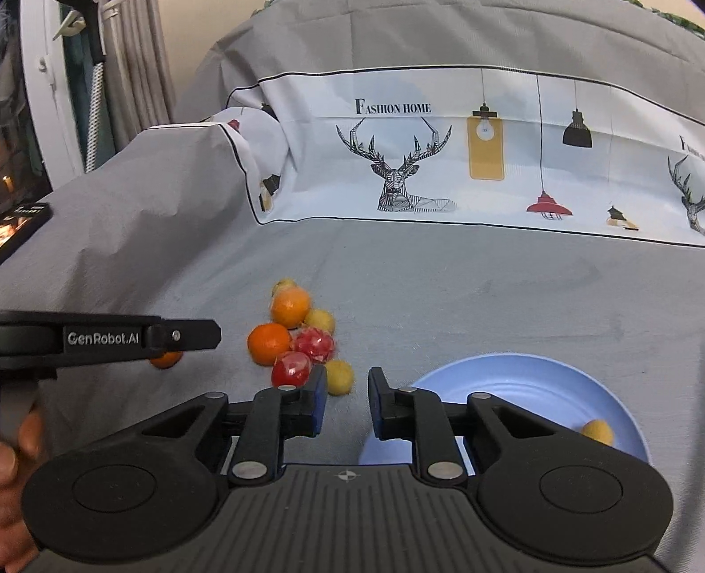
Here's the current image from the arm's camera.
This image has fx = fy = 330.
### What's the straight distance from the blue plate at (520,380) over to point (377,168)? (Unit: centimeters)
43.2 cm.

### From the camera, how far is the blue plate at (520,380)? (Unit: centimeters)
22.1 cm.

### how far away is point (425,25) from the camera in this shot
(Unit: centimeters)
42.9 cm.

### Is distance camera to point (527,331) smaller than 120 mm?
Nope.

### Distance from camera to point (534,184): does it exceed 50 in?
Nope.

